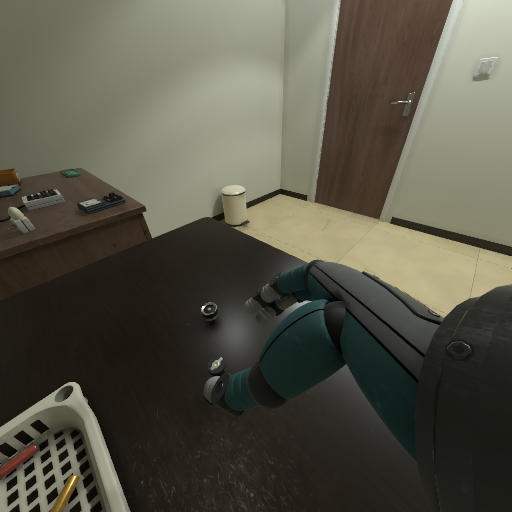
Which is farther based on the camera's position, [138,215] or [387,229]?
[387,229]

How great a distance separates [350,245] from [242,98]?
1726mm

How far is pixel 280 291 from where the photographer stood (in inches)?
5.89

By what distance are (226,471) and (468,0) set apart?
98.23 inches

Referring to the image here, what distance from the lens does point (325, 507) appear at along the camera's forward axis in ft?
0.642

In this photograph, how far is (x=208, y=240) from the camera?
0.594 meters

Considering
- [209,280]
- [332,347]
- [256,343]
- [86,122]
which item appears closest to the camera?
[332,347]

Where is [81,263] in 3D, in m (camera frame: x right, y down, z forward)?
(-0.534, 0.023, 0.640)

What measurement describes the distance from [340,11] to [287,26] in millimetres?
538

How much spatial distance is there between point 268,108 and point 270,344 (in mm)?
2743

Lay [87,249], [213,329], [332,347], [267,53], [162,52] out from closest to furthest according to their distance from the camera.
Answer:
[332,347]
[213,329]
[87,249]
[162,52]
[267,53]

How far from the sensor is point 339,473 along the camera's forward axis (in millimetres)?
213

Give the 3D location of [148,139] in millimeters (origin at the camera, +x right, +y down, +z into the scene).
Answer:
(-811, -879, 1578)

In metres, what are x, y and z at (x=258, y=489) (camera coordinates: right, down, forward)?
(0.002, 0.231, 0.206)

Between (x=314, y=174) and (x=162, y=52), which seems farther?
(x=314, y=174)

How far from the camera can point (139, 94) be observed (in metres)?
1.438

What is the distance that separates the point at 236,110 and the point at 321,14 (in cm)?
104.1

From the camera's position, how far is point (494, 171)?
152.8cm

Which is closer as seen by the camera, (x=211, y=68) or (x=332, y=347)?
(x=332, y=347)

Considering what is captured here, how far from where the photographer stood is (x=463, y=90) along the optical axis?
146.2cm

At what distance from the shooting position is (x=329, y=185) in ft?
8.028

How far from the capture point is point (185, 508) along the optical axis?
0.651 feet

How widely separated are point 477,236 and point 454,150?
73.8cm
